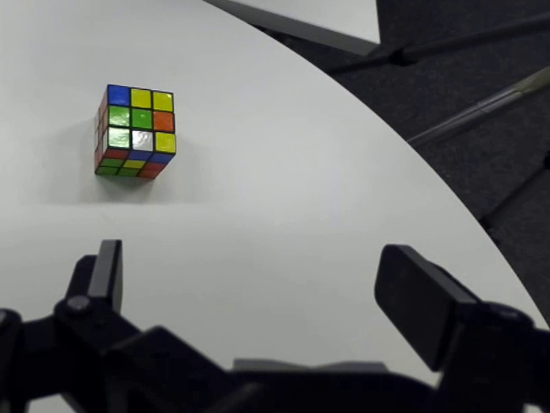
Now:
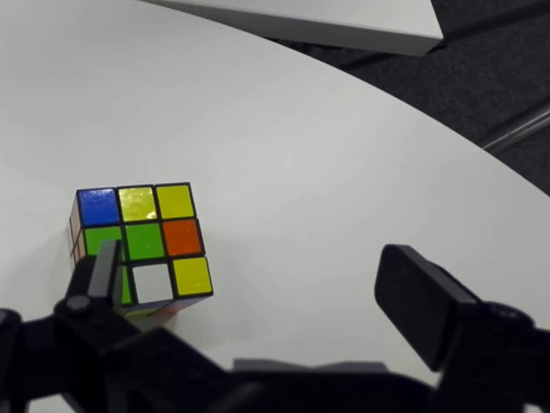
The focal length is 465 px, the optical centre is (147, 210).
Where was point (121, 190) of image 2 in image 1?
[133, 89]
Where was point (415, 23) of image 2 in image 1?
[362, 30]
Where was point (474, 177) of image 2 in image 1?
[376, 141]
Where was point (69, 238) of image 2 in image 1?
[95, 122]
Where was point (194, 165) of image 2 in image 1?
[182, 95]
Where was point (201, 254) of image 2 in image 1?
[172, 132]
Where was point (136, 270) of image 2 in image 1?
[133, 133]
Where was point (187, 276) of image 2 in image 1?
[162, 142]
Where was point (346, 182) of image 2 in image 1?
[282, 126]
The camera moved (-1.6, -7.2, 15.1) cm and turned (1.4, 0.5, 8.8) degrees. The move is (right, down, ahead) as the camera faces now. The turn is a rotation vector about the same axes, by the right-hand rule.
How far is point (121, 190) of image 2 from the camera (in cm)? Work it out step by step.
In image 1: (133, 89)
Lens distortion: small
Corrected for the turn = (133, 89) rotated by (-1.4, -0.5, -8.8) degrees = (112, 105)
Shift in y = 105 − 190 = -85 px
Pixels from centre = 105 − 210 = -105 px
Depth = (focal length × move down − pixels from centre × move ahead) ÷ shift = (465 × (-7.2) − (-105) × 15.1) ÷ (-85) = (-3348 − (-1585.5)) ÷ (-85) = -1762.5 ÷ (-85) = 20.7 cm
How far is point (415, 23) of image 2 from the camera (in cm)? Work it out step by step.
In image 1: (362, 30)
Lens distortion: small
Corrected for the turn = (362, 30) rotated by (-1.4, -0.5, -8.8) degrees = (326, 14)
Shift in x = 326 − 415 = -89 px
Pixels from centre = 326 − 147 = 179 px
Depth = (focal length × move right − pixels from centre × move ahead) ÷ shift = (465 × (-1.6) − 179 × 15.1) ÷ (-89) = (-744 − 2702.9) ÷ (-89) = -3446.9 ÷ (-89) = 38.7 cm
